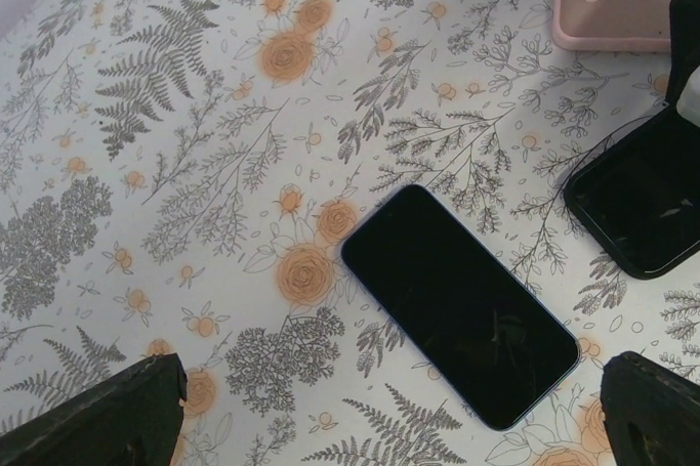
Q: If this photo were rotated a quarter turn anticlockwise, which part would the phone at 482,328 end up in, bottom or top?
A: top
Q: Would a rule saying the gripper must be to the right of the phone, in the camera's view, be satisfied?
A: no
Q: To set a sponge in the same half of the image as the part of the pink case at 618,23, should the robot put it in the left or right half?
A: right
